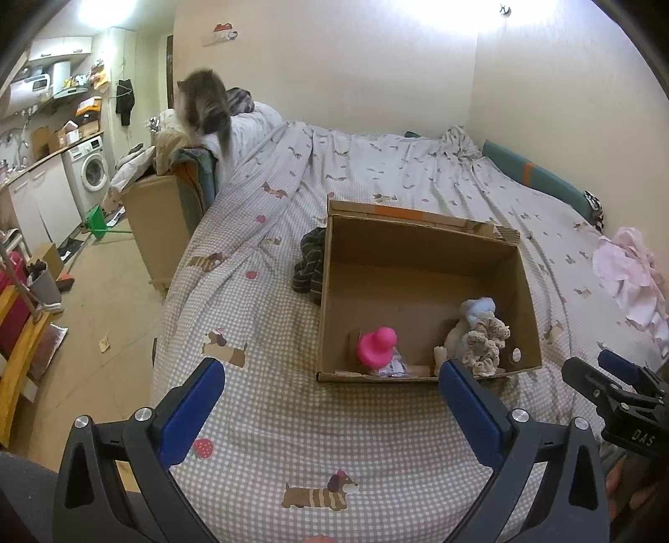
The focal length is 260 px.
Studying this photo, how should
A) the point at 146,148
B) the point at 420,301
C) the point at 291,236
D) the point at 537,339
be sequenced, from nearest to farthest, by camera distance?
the point at 537,339
the point at 420,301
the point at 291,236
the point at 146,148

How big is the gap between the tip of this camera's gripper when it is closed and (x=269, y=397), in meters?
0.18

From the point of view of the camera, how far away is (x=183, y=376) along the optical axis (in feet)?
0.93

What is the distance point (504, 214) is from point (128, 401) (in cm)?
149.1

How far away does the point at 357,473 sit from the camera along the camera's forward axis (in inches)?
8.46

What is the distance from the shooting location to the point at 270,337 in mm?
349

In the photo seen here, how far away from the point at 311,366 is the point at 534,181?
1.43 metres

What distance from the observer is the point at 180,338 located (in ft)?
1.11

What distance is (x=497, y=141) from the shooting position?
1.23 m

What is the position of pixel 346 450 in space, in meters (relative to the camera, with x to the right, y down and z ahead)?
(0.016, 0.178, 0.235)

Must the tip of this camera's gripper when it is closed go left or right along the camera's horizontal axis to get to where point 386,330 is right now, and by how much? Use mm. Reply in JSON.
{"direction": "right", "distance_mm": 64}

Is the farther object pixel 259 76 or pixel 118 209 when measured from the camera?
pixel 118 209

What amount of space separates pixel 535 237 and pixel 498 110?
3.937 feet

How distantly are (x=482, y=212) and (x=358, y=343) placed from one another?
713 mm

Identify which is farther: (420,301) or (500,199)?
(500,199)

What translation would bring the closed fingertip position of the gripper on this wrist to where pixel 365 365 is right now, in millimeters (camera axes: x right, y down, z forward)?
(40, 61, 161)

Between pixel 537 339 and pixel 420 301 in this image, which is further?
pixel 420 301

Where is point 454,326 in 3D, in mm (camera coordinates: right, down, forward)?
(175, 60, 333)

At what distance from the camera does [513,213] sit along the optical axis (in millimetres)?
760

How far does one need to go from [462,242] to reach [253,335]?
0.32 metres

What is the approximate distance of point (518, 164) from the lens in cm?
104.7

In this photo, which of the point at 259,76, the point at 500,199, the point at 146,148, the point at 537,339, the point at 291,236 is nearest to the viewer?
the point at 537,339

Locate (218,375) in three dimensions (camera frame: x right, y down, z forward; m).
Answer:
(-0.049, 0.040, 0.099)

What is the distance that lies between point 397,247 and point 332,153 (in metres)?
0.82

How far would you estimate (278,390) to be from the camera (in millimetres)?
272

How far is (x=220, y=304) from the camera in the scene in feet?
1.22

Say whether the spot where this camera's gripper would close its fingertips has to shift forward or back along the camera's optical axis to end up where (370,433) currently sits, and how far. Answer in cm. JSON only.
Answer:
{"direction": "forward", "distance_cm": 11.9}
